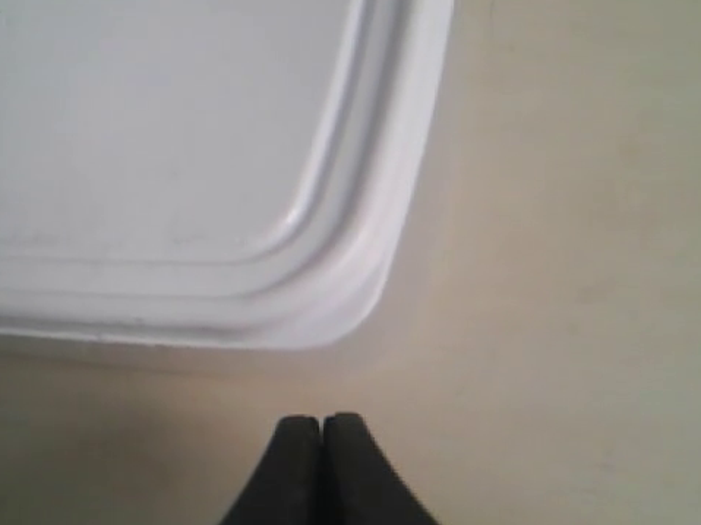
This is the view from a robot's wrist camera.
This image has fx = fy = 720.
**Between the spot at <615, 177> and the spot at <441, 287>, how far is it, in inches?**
2.0 inches.

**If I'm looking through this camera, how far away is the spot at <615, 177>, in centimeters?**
18.1 centimeters.

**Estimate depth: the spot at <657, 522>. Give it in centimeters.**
15.2 centimeters.

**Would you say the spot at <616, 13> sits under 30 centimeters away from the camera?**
Yep.

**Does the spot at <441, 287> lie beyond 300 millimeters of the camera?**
Nope.

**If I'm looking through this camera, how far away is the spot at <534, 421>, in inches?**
6.5 inches.

